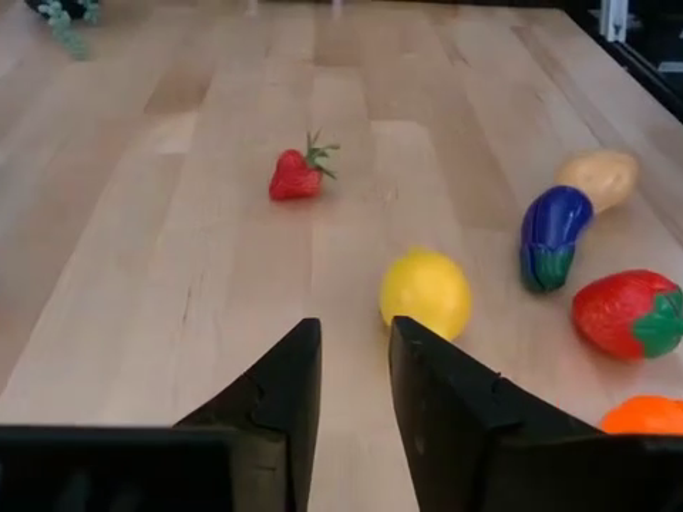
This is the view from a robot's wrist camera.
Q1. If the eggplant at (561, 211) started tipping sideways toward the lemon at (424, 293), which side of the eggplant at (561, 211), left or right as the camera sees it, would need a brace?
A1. Left

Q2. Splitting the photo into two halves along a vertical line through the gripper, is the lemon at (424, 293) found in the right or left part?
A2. Right

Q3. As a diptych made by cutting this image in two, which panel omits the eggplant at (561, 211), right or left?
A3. Left

